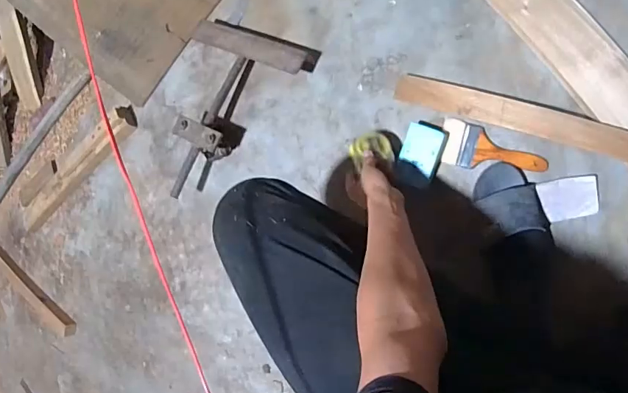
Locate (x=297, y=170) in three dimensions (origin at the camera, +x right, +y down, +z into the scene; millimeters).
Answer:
(-30, -47, 827)

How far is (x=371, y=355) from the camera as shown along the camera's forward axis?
0.369m

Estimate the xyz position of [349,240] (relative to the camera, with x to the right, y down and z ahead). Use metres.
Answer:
(0.041, 0.052, 0.527)

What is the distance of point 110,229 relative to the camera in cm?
99.7

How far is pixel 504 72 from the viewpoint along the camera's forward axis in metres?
0.706

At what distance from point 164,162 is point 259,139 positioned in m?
0.237

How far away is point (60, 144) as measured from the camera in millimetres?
1071

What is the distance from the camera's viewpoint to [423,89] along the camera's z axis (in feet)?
2.397

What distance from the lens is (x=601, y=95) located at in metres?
0.621

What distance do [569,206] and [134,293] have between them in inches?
36.17

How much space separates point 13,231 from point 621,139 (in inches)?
60.42

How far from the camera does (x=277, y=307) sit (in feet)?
1.567

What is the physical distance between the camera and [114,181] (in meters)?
0.995

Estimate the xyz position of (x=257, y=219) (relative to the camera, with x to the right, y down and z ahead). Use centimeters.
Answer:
(-6.3, 2.5, 50.5)

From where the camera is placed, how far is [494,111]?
68.8 centimetres
